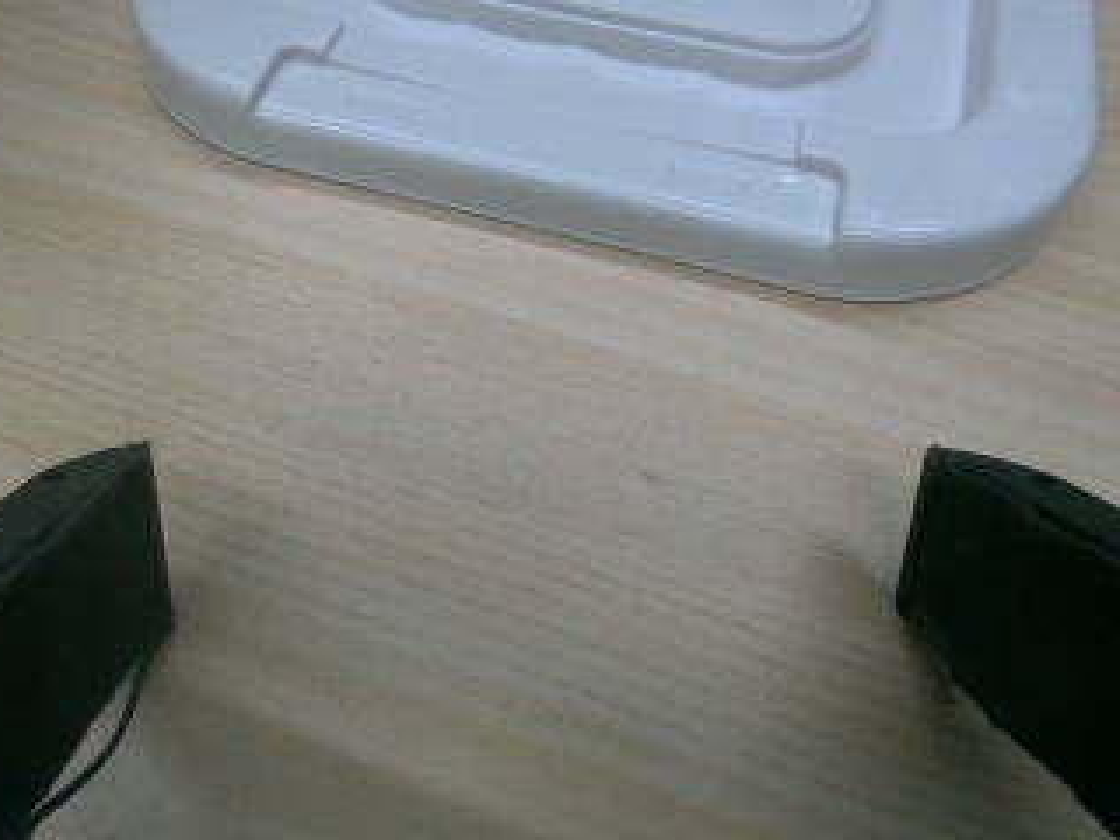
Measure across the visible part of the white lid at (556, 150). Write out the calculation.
Real span ≈ 14.0 cm
Endpoints: (222, 150), (1093, 150)
Span in the image = 1093 − 222 = 871 px
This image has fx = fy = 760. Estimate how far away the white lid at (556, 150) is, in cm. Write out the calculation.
Distance = focal length × real span / span in the image = 760 × 14.0 / 871 = 12.2 cm
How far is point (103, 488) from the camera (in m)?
0.070
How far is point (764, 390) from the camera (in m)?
0.110
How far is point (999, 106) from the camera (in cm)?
12.1
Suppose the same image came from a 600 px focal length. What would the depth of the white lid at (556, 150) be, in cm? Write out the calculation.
Distance = focal length × real span / span in the image = 600 × 14.0 / 871 = 9.6 cm
